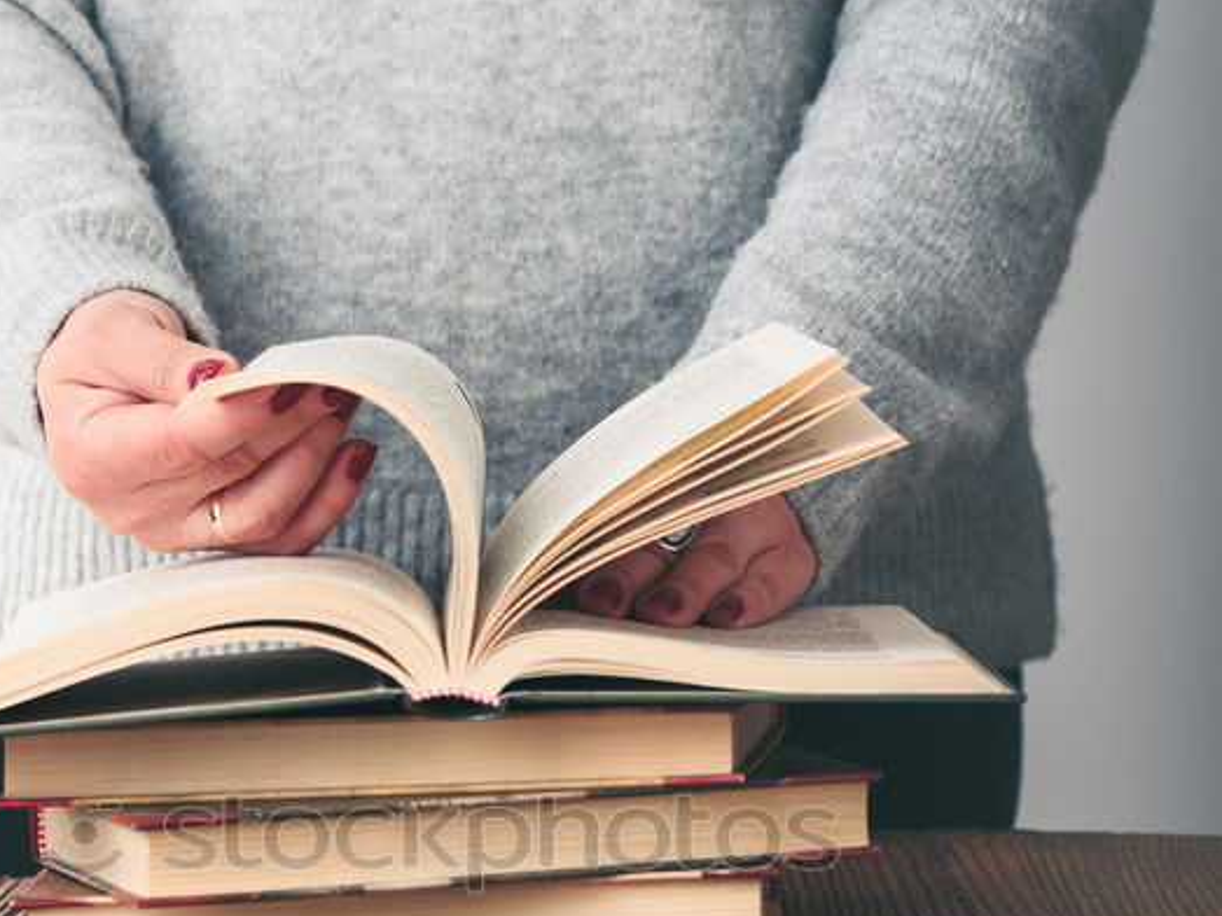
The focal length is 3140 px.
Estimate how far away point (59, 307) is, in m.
0.96
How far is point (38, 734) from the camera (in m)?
0.82
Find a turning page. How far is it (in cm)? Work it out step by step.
Location: (417, 414)
Edges: (328, 337), (473, 625)
Size in the image = sqrt((473 - 328)^2 + (625 - 337)^2) = 322 px
Actual size: about 8.3 cm
Depth = focal length * actual size / size in the image = 3140 * 8.3 / 322 = 80.9 cm
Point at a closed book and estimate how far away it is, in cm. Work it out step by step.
Location: (454, 833)
Edges: (40, 854), (868, 812)
Size in the image = sqrt((868 - 40)^2 + (854 - 812)^2) = 829 px
Actual size: about 21.9 cm
Depth = focal length * actual size / size in the image = 3140 * 21.9 / 829 = 83.0 cm
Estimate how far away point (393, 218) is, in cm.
109.0
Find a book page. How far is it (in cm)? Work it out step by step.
Location: (755, 655)
Edges: (494, 650), (1008, 688)
Size in the image = sqrt((1008 - 494)^2 + (688 - 650)^2) = 515 px
Actual size: about 13.6 cm
Depth = focal length * actual size / size in the image = 3140 * 13.6 / 515 = 82.9 cm
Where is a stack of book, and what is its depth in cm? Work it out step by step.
Location: (445, 711)
Edges: (5, 805), (912, 618)
Size in the image = sqrt((912 - 5)^2 + (805 - 618)^2) = 926 px
Actual size: about 24.4 cm
Depth = focal length * actual size / size in the image = 3140 * 24.4 / 926 = 82.7 cm
